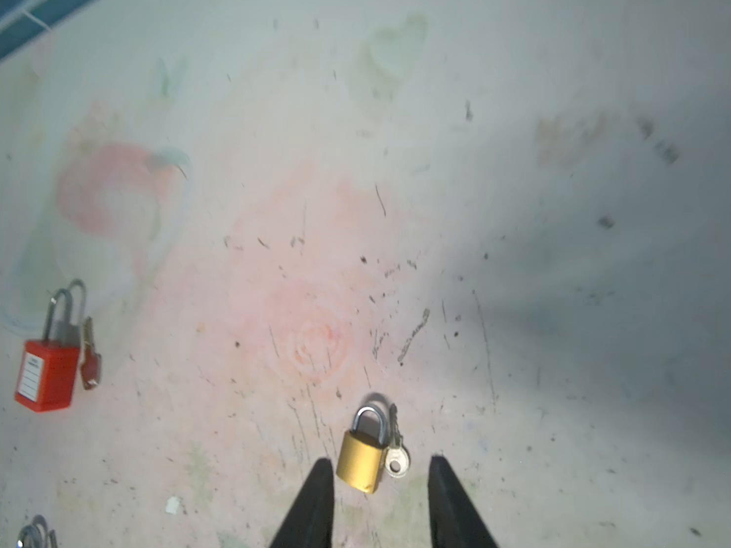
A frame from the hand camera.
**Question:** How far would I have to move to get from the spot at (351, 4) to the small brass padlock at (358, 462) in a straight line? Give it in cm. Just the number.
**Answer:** 23.8

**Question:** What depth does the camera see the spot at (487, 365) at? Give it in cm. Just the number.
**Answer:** 14.4

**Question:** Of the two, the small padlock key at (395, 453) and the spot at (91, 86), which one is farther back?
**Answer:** spot at (91, 86)

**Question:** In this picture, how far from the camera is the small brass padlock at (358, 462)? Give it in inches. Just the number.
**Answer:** 6.0

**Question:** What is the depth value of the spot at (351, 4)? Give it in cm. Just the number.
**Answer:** 20.5

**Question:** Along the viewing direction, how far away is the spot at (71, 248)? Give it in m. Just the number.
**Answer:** 0.302

